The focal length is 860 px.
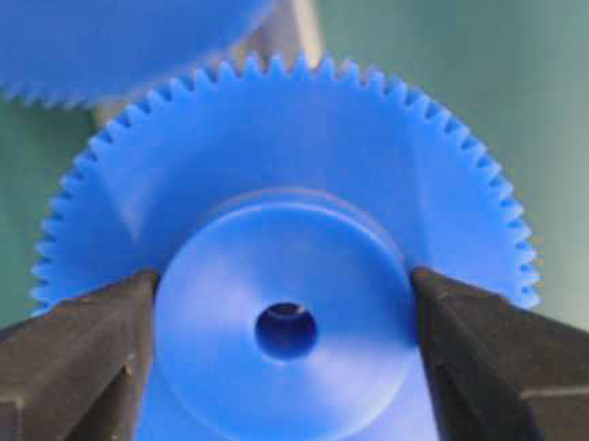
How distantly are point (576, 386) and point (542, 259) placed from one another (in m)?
0.183

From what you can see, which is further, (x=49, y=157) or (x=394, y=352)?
(x=49, y=157)

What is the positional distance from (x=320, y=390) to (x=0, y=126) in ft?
0.520

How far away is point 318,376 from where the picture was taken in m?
0.156

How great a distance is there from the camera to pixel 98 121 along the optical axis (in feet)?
0.856

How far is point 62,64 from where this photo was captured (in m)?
0.210

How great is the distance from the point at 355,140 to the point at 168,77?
0.064 metres

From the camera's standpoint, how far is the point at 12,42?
0.209 metres

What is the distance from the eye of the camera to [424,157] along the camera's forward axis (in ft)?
0.538

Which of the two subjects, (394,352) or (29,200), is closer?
(394,352)

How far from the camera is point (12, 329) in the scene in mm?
127

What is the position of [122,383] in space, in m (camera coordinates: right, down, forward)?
(-0.029, 0.027, 0.144)

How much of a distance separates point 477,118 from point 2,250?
0.518ft

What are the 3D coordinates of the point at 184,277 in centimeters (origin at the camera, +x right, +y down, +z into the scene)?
(-1.9, 1.0, 15.1)

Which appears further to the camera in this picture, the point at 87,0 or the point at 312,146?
the point at 87,0

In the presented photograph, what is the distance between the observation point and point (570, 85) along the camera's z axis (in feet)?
0.836

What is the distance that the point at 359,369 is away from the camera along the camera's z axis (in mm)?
154
